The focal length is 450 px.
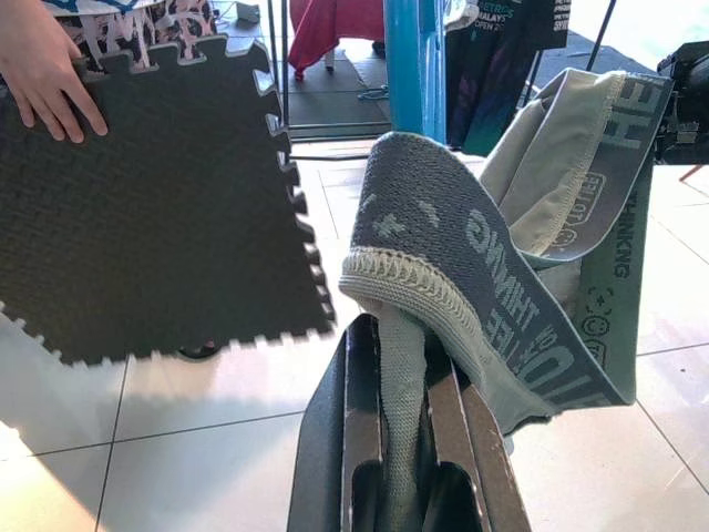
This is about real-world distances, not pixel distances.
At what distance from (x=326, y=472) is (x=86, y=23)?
2.468 ft

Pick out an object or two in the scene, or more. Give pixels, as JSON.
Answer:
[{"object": "lettered waistband", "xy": [487, 255]}]

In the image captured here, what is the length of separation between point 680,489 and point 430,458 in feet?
3.51

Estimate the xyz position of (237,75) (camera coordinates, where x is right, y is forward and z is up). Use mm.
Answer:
(-136, 510, 214)

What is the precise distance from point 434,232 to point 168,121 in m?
0.53

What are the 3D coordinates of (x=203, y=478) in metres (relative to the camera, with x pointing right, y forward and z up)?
(-0.291, 0.848, -0.401)

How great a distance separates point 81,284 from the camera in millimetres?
683

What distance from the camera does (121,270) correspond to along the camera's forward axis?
67.3cm

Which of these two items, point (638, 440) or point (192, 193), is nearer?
point (192, 193)

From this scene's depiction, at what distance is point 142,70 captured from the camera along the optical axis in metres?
0.50

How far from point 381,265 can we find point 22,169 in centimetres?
64.6

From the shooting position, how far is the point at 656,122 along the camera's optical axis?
0.23 metres

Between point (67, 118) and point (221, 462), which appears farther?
point (221, 462)

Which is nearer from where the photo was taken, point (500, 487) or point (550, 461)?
point (500, 487)

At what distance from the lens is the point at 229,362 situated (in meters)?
1.03

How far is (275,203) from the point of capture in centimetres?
61.9

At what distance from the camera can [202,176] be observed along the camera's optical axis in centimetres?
58.4

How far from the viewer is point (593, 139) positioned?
23.3 centimetres
